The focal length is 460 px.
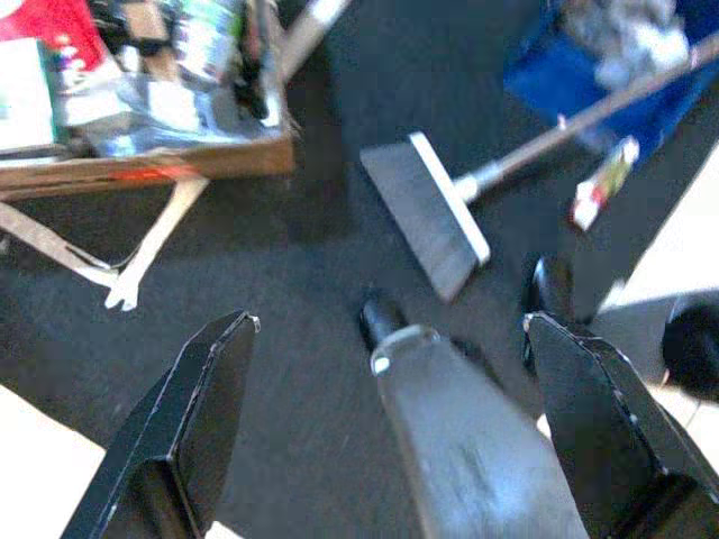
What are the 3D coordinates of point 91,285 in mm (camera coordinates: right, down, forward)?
(-390, 31, 631)

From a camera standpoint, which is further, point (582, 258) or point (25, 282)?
point (582, 258)

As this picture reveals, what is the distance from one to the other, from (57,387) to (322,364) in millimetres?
378

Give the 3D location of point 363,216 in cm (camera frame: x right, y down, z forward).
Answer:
(-0.3, -7.2, 67.6)

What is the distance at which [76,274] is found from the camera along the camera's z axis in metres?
0.628

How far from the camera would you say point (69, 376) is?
63.0 cm

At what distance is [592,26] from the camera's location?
2.210 ft

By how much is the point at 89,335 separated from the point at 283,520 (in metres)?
0.395

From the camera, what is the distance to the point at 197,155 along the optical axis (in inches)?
19.89

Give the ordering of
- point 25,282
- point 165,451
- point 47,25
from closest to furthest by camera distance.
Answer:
point 165,451 → point 47,25 → point 25,282

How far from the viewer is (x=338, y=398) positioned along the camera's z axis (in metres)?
0.677

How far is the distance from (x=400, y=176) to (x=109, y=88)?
388 millimetres

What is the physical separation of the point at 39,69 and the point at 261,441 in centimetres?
54.4

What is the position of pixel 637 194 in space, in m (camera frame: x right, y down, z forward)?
(0.450, -0.115, 0.738)

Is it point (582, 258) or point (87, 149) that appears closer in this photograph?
point (87, 149)

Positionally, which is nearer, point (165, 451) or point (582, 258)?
point (165, 451)

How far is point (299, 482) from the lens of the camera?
0.671 metres

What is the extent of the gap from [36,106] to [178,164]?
0.148m

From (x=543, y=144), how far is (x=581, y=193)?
0.107 metres

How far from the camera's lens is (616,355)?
80 mm

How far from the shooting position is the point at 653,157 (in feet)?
2.429

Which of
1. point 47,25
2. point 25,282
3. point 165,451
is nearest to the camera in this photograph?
point 165,451

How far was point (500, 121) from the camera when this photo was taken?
0.699 m
